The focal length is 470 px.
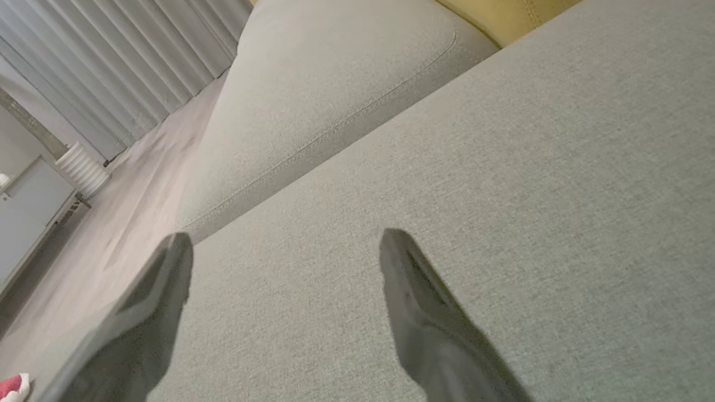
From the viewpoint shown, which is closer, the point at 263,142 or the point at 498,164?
the point at 498,164

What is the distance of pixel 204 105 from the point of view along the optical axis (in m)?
3.25

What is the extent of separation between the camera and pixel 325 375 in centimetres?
25.7

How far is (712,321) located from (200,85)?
4.04 m

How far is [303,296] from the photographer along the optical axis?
0.32 meters

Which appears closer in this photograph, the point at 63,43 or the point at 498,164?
the point at 498,164

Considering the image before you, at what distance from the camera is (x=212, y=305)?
1.239 ft

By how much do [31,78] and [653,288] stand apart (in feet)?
15.10

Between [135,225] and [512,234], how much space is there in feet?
7.00

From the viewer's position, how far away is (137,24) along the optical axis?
3.51m

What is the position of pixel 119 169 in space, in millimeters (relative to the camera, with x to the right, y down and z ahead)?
(-1856, -247, 3411)

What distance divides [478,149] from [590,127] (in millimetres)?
67

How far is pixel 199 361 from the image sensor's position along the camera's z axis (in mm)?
327

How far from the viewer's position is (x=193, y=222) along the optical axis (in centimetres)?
70.0

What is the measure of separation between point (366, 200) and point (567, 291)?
0.17 m

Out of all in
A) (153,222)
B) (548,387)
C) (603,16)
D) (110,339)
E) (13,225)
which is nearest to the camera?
(110,339)

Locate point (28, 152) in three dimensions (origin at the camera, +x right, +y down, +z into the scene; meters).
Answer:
(-2.477, -0.371, 3.173)

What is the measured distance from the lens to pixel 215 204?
2.268 ft

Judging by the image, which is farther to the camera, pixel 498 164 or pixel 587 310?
pixel 498 164

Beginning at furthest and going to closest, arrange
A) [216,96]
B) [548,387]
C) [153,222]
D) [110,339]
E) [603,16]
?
[216,96] → [153,222] → [603,16] → [548,387] → [110,339]

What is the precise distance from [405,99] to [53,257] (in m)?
2.81

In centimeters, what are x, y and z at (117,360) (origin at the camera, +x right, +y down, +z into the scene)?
(-3.8, 2.6, 6.9)

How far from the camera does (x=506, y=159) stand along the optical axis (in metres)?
0.31
